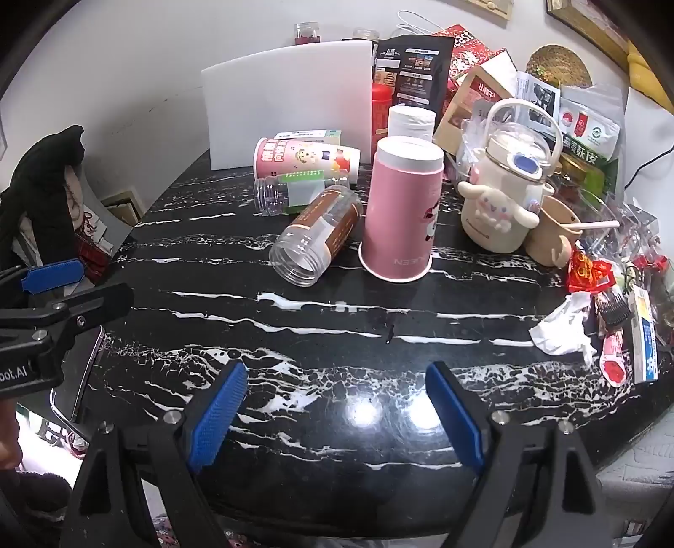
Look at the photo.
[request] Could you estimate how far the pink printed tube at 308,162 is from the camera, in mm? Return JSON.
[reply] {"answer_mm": 361}
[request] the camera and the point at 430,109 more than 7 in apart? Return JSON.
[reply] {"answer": true}
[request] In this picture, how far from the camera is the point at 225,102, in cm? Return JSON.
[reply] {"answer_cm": 39}
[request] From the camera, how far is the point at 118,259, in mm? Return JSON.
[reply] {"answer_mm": 336}
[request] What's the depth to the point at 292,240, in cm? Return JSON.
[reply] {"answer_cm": 24}
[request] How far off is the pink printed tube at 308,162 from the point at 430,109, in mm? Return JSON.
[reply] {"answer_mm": 245}
